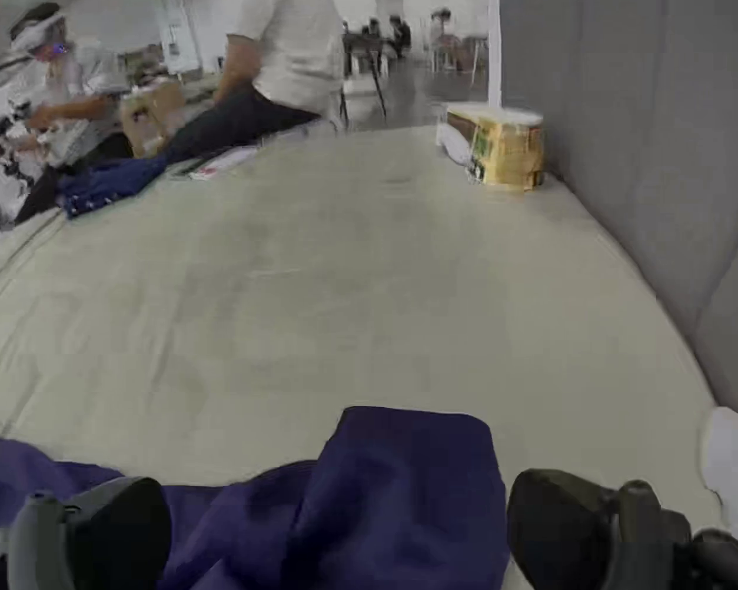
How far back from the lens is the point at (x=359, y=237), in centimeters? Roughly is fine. 38 centimeters
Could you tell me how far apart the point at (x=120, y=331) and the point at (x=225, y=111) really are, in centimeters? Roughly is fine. 73 centimeters
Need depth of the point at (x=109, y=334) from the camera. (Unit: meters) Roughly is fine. 0.30 meters
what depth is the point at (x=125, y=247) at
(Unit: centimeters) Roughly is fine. 44 centimeters
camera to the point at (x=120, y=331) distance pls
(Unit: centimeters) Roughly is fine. 30 centimeters
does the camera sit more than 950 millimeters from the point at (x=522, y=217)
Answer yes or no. no
